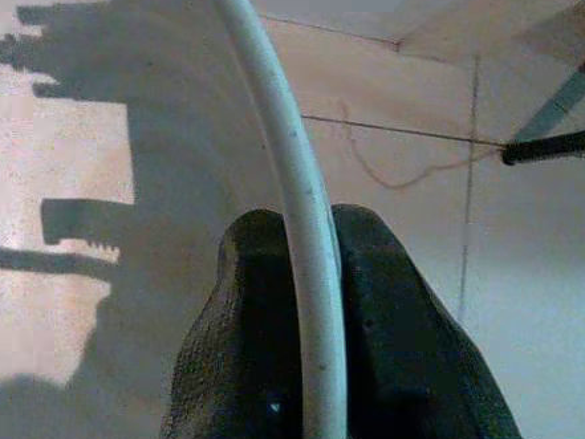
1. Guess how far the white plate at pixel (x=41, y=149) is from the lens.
13.4 centimetres
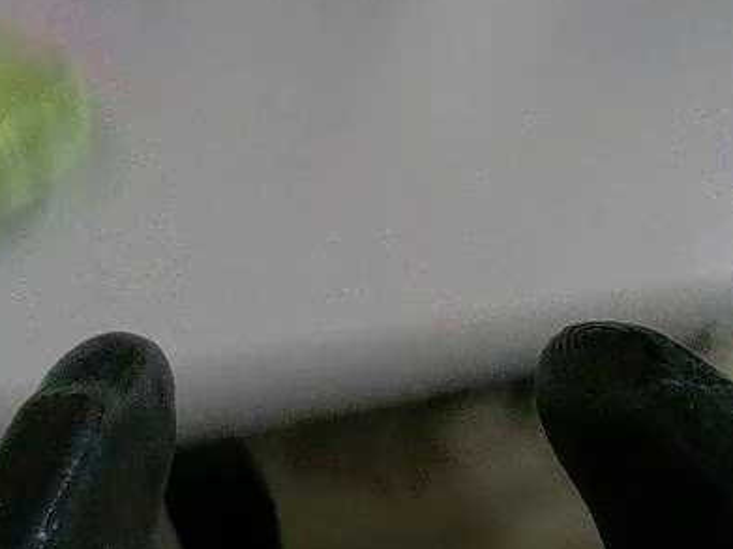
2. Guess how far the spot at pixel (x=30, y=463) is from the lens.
6.4 centimetres
